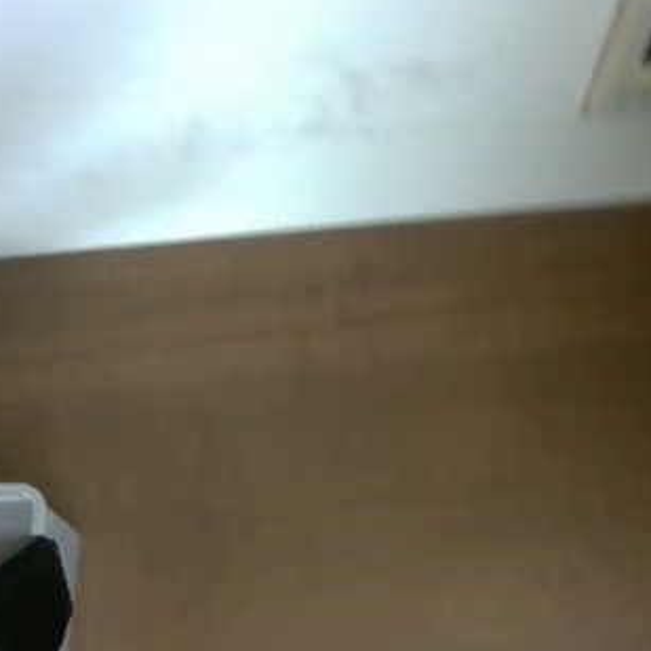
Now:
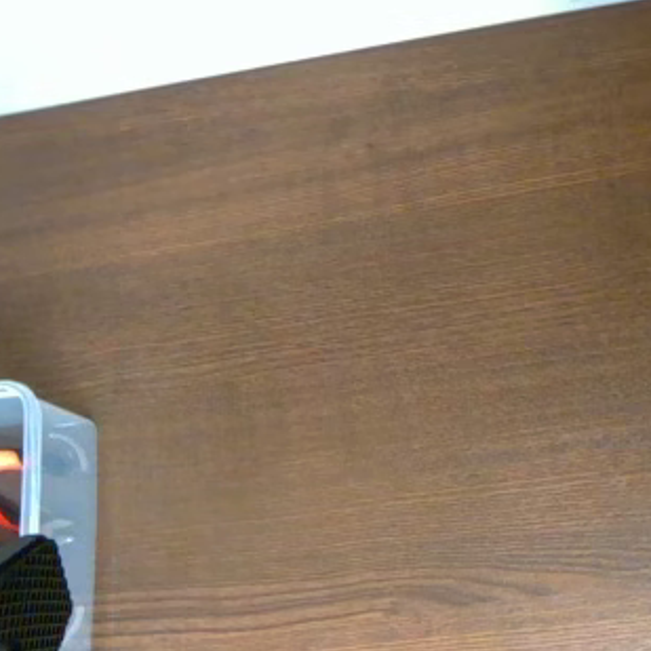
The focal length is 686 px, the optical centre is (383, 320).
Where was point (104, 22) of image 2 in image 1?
[130, 193]
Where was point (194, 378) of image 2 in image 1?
[174, 496]
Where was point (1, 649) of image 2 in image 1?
on the gripper
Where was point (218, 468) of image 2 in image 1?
[189, 579]
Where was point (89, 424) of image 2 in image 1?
[74, 534]
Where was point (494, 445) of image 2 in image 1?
[435, 565]
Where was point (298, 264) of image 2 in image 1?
[273, 401]
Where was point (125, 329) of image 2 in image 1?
[114, 450]
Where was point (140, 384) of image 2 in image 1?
[123, 499]
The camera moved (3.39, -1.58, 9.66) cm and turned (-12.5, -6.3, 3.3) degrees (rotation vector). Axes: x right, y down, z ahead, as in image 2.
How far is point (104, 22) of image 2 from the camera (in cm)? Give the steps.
Match in image 1: (130, 193)
Lens distortion: small
Corrected for the turn = (130, 193) rotated by (12.5, 6.3, -3.3) degrees = (188, 50)
Disparity in x = 188 − 104 = 84 px
Pixels from centre = 188 − 383 = -195 px
Depth = (focal length × move right − pixels from centre × move ahead) / disparity = (686 × 3.39 − (-195) × 9.66) / 84 = (2325.54 − (-1883.7)) / 84 = 4209.24 / 84 = 50.1 cm
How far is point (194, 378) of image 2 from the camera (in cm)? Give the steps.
Match in image 1: (174, 496)
Lens distortion: small
Corrected for the turn = (174, 496) rotated by (12.5, 6.3, -3.3) degrees = (265, 349)
Disparity in x = 265 − 194 = 71 px
Pixels from centre = 265 − 383 = -118 px
Depth = (focal length × move right − pixels from centre × move ahead) / disparity = (686 × 3.39 − (-118) × 9.66) / 71 = (2325.54 − (-1139.88)) / 71 = 3465.42 / 71 = 48.8 cm
